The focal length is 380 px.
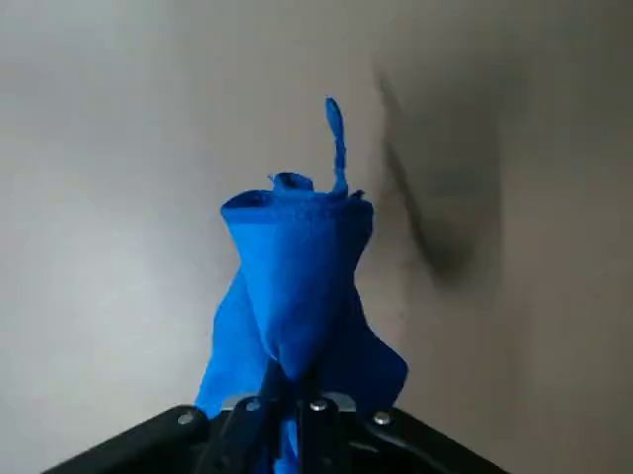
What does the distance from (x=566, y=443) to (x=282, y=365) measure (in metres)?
0.302

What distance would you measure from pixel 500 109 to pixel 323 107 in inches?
4.65

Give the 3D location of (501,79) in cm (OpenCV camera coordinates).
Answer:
(12.1, -10.4, 24.9)

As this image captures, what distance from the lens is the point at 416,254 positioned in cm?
28.1

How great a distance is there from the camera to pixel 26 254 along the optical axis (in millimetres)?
315

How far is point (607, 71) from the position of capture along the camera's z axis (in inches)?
9.52

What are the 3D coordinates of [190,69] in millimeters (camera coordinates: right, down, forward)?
(-89, -118, 266)

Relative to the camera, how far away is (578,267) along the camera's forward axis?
10.74 inches

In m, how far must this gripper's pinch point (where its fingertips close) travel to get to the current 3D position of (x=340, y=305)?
0.035

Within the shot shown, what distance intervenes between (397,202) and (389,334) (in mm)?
103

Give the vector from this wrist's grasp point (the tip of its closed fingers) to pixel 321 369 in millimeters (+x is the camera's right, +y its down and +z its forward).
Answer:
(10, -6, -13)

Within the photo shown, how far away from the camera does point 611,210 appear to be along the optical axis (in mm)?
262

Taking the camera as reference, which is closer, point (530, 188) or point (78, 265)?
point (530, 188)

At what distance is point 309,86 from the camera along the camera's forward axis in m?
0.261

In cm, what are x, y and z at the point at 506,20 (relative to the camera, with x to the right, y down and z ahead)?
(11.9, -13.8, 24.0)

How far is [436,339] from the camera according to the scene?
0.971 feet

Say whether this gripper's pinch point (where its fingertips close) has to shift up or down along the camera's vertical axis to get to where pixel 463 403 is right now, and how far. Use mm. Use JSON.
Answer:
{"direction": "down", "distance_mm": 79}

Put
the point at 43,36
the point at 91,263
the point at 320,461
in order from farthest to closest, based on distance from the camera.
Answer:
the point at 91,263 → the point at 43,36 → the point at 320,461

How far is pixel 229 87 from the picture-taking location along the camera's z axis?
26.6 cm

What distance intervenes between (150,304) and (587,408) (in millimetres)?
360

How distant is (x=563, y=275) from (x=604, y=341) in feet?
0.209

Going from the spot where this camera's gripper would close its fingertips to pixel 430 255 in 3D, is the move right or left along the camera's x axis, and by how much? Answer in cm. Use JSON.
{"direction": "right", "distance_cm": 9.1}

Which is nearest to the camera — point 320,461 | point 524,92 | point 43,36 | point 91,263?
point 320,461

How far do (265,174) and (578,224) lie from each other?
8.80 inches

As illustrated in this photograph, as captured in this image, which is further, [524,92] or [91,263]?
[91,263]

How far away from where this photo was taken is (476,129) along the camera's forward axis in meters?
0.258
